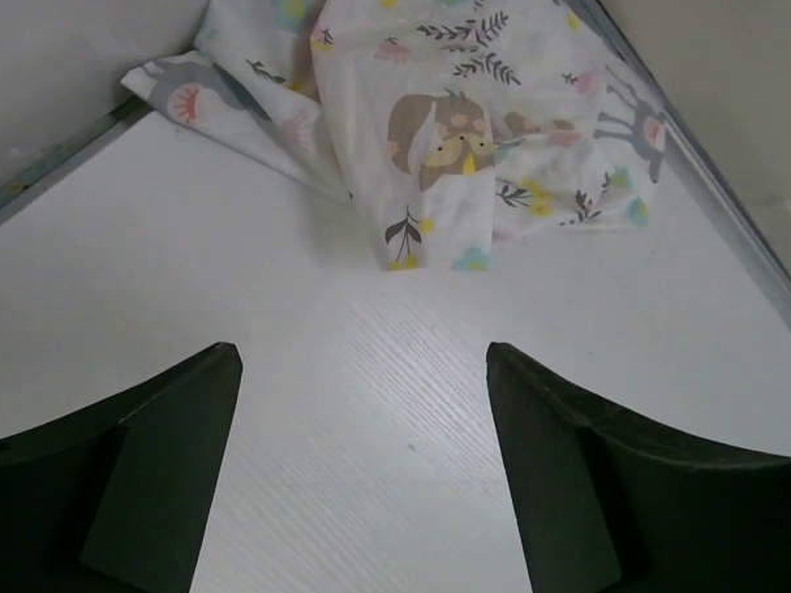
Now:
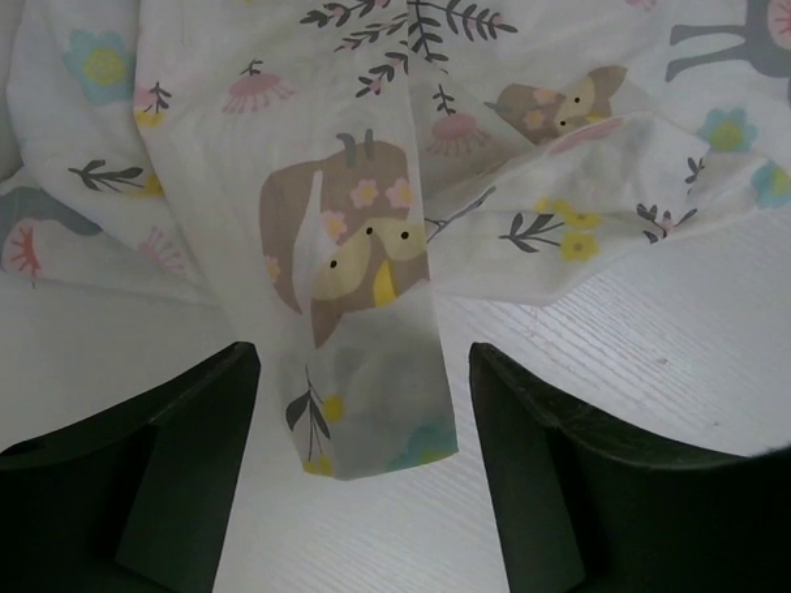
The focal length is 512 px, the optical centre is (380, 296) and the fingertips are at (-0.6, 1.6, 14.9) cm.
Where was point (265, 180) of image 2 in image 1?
[400, 97]
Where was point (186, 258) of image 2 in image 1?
[313, 139]
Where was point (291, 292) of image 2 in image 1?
[405, 162]
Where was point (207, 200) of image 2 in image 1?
[353, 101]
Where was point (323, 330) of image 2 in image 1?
[428, 182]
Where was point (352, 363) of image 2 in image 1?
[442, 201]
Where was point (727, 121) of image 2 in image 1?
[619, 173]
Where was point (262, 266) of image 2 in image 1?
[385, 146]
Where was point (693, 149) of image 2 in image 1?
[609, 168]
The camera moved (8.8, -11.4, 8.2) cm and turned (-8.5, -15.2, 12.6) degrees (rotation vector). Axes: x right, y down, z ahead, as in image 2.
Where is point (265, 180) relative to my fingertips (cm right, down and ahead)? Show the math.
In image 1: (400, 97)
Lens distortion: small
Corrected for the turn = (400, 97) rotated by (8.5, 15.2, -12.6) degrees = (488, -21)
Parallax in x = 488 − 265 = 223 px
Pixels from centre = 488 − 380 = 108 px
Depth = (focal length × move right − pixels from centre × move ahead) / parallax = (512 × 8.8 − 108 × 8.2) / 223 = (4505.6 − 885.6) / 223 = 3620 / 223 = 16.2 cm
Right of the camera = (x − centre x) × depth / focal length = (265 − 380) × 16.2 / 512 = -3.6 cm
Down from the camera = (y − centre y) × depth / focal length = (180 − 296) × 16.2 / 512 = -3.7 cm
From the fingertips = (right, down, depth) − fingertips = (-3.6, -3.7, 16.2) − (-0.6, 1.6, 14.9) = (-3.0, -5.3, 1.3) cm
Is that point where the fingertips would close? no
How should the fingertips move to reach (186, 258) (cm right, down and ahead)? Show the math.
In image 1: (313, 139)
Lens distortion: small
Corrected for the turn = (313, 139) rotated by (8.5, 15.2, -12.6) degrees = (406, 58)
Parallax in x = 406 − 186 = 220 px
Pixels from centre = 406 − 380 = 26 px
Depth = (focal length × move right − pixels from centre × move ahead) / parallax = (512 × 8.8 − 26 × 8.2) / 220 = (4505.6 − 213.2) / 220 = 4292.4 / 220 = 19.5 cm
Right of the camera = (x − centre x) × depth / focal length = (186 − 380) × 19.5 / 512 = -7.4 cm
Down from the camera = (y − centre y) × depth / focal length = (258 − 296) × 19.5 / 512 = -1.4 cm
From the fingertips = (right, down, depth) − fingertips = (-7.4, -1.4, 19.5) − (-0.6, 1.6, 14.9) = (-6.8, -3.0, 4.6) cm
Is that point where the fingertips would close? no
